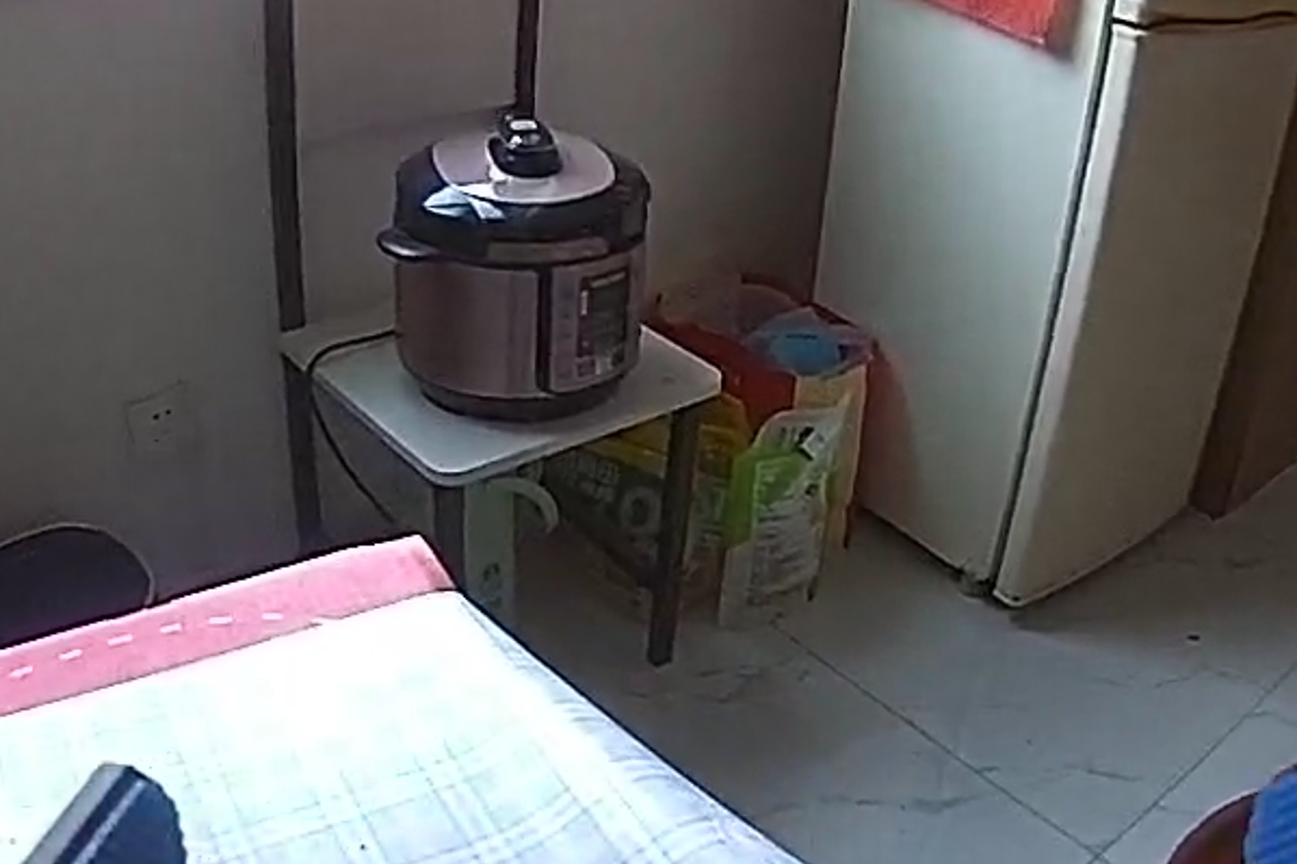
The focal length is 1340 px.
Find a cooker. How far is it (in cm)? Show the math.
Pixel: (522, 226)
Edges: (503, 418), (523, 113)
Span in the image = √((523 − 503)² + (418 − 113)²) = 306 px
Real span ≈ 32.2 cm
Depth = focal length × real span ÷ span in the image = 1340 × 32.2 ÷ 306 = 141.0 cm
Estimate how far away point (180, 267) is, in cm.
144.6
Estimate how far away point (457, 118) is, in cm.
161.3
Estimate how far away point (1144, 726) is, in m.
1.69
